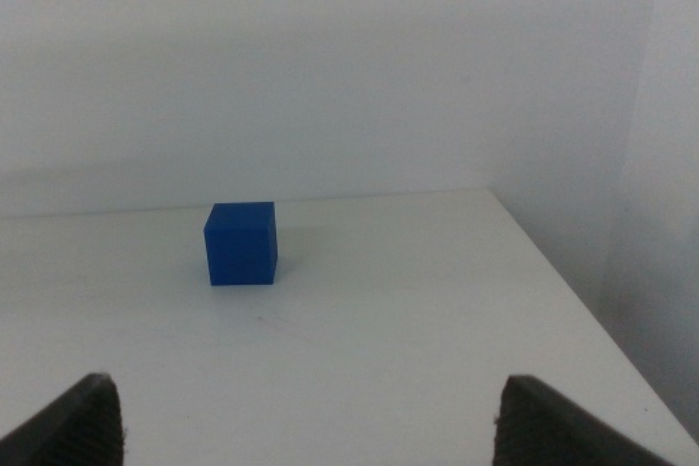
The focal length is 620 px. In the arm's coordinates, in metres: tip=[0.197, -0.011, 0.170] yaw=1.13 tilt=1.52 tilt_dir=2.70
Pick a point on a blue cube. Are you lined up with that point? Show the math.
Blue cube: at (239, 228)
Going straight down, the gripper lands: below the picture
Gap right in the picture ≈ -0.042 m
Gap up in the picture ≈ 0.338 m
Picture right, in the arm's axes = (cos(yaw), sin(yaw)) = (cos(1.13), sin(1.13)) = (0.427, 0.904)
Picture up, in the arm's axes = (-sin(yaw), cos(yaw)) = (-0.904, 0.427)
Move = gap right × picture right + gap up × picture up = -0.042 × (0.427, 0.904) + 0.338 × (-0.904, 0.427) = (-0.323, 0.106) m
New position = tip + move = (0.197, -0.011) + (-0.323, 0.106) = (-0.126, 0.095) m
Length of the move = √((-0.323)² + 0.106²) = 0.340 m
Lined up (within 0.02 m)? 0.340 ≥ 0.02, so no
